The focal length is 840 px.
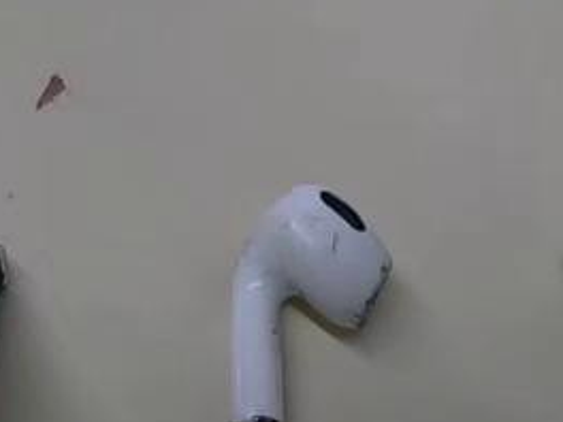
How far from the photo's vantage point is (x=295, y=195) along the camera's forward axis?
3.92 inches

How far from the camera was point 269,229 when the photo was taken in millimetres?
99

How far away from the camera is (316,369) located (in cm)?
10.0

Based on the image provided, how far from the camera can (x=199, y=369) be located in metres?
0.099

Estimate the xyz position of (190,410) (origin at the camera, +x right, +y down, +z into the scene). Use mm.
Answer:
(-11, 23, 97)

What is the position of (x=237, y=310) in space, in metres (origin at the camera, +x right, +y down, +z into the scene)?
(-0.005, 0.012, 0.098)

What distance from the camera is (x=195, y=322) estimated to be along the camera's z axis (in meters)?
0.101

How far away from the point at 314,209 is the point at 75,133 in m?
0.037

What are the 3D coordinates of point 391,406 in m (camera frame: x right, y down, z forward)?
(0.013, 0.023, 0.099)

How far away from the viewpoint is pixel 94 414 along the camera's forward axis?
95 millimetres

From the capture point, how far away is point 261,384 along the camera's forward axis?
94mm

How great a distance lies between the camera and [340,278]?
0.095m

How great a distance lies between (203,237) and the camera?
106 millimetres

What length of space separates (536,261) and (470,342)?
0.58 inches
